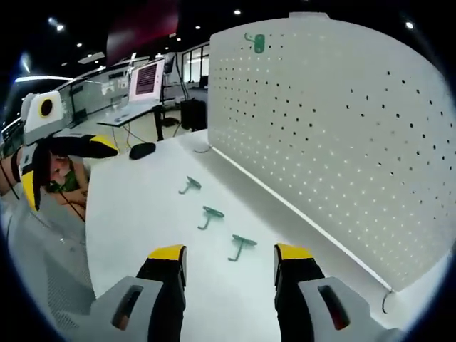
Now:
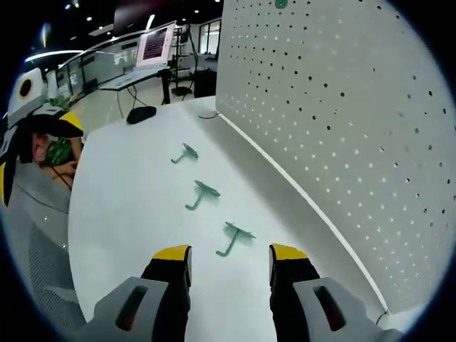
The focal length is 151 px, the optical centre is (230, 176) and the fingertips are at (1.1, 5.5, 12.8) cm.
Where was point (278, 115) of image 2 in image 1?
[266, 148]
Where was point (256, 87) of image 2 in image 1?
[243, 124]
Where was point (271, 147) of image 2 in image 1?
[262, 174]
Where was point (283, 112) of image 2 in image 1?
[271, 145]
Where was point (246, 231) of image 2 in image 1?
[250, 240]
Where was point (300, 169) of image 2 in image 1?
[295, 194]
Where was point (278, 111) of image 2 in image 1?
[267, 145]
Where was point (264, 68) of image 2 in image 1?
[249, 108]
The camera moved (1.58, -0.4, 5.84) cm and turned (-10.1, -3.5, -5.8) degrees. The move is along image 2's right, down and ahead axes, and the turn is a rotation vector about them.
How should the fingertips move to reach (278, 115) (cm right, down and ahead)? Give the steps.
Same point in image 1: (266, 148)
Lens distortion: small
With the camera's turn undone = (266, 148) rotated by (10.1, 3.5, 5.8) degrees = (282, 123)
Shift in y = 123 - 115 = 8 px, too small to triangulate
Depth ~ 23.2 cm
Right of the camera ~ 8.1 cm
Down from the camera ~ -10.3 cm
Offset = (right, down, depth) - fingertips = (8.1, -10.3, 23.2) - (1.1, 5.5, 12.8) = (7.0, -15.8, 10.4) cm
Is that point where the fingertips would close? no
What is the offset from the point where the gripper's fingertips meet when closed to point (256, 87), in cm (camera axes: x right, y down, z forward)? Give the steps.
Same point in image 1: (243, 124)
Lens distortion: too large to triangulate
Depth ~ 24.6 cm
Right of the camera ~ 4.9 cm
Down from the camera ~ -16.8 cm
Offset = (right, down, depth) - fingertips = (4.9, -16.8, 24.6) - (1.1, 5.5, 12.8) = (3.8, -22.3, 11.8) cm
Is that point where the fingertips would close? no
